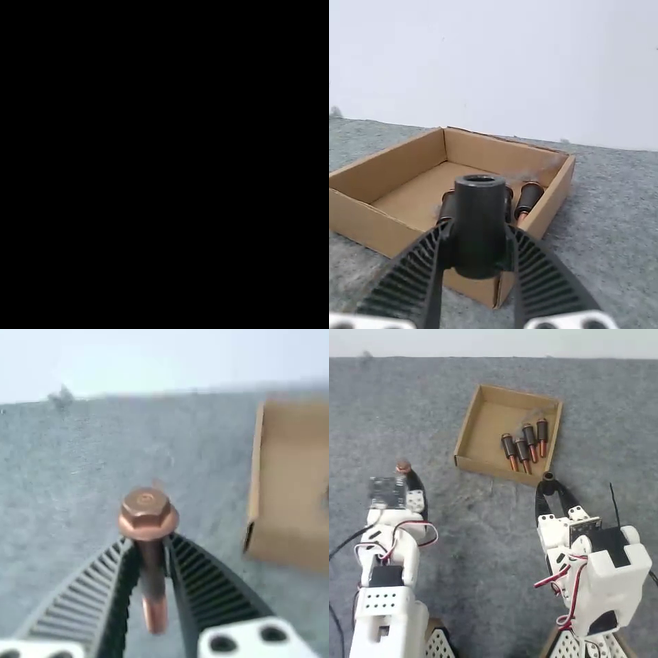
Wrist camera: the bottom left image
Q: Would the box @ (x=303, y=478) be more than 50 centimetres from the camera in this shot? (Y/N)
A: N
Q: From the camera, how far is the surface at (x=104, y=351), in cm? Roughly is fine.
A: 40
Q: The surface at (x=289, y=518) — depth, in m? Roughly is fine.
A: 0.24
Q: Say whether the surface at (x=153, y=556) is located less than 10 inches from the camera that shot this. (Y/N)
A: Y
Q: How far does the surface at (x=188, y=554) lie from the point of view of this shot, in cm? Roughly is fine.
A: 11
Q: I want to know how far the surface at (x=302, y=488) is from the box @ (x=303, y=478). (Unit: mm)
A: 12
